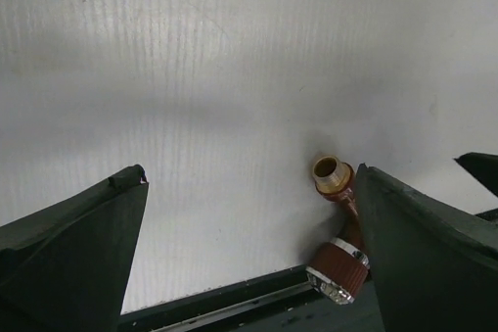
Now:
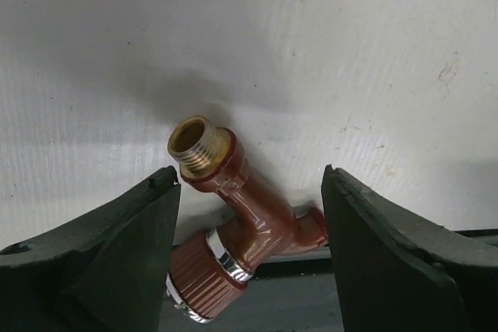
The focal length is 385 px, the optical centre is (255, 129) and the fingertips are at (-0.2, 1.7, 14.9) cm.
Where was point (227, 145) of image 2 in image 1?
[348, 172]
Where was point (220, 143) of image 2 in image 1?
[344, 171]
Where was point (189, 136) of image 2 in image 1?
[324, 167]
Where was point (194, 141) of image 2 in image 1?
[331, 170]
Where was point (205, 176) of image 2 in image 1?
[338, 191]
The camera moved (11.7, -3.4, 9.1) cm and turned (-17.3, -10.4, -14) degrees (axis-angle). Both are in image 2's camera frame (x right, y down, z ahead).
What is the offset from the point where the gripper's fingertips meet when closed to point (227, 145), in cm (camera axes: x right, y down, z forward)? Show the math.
Match in image 1: (348, 172)
Lens distortion: small
Without the rotation = (348, 172) rotated by (17.3, 10.4, 14) degrees = (427, 87)
Disparity in x = 427 - 227 = 200 px
Pixels from centre = 427 - 255 = 172 px
Depth = (focal length * move right - pixels from centre * move ahead) / disparity = (385 * 11.7 - 172 * 9.1) / 200 = (4504.5 - 1565.2) / 200 = 2939.3 / 200 = 14.7 cm
Right of the camera = (x - centre x) * depth / focal length = (227 - 255) * 14.7 / 385 = -1.1 cm
Down from the camera = (y - centre y) * depth / focal length = (145 - 129) * 14.7 / 385 = 0.6 cm
Offset = (right, down, depth) - fingertips = (-1.1, 0.6, 14.7) - (-0.2, 1.7, 14.9) = (-0.9, -1.1, -0.2) cm
Would closing now pinch that exact spot? maybe
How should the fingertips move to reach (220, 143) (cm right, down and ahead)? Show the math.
Match in image 1: (344, 171)
Lens distortion: small
Without the rotation = (344, 171) rotated by (17.3, 10.4, 14) degrees = (423, 84)
Disparity in x = 423 - 220 = 203 px
Pixels from centre = 423 - 255 = 168 px
Depth = (focal length * move right - pixels from centre * move ahead) / disparity = (385 * 11.7 - 168 * 9.1) / 203 = (4504.5 - 1528.8) / 203 = 2975.7 / 203 = 14.7 cm
Right of the camera = (x - centre x) * depth / focal length = (220 - 255) * 14.7 / 385 = -1.3 cm
Down from the camera = (y - centre y) * depth / focal length = (143 - 129) * 14.7 / 385 = 0.5 cm
Offset = (right, down, depth) - fingertips = (-1.3, 0.5, 14.7) - (-0.2, 1.7, 14.9) = (-1.1, -1.2, -0.2) cm
Would closing now pinch that exact spot? maybe
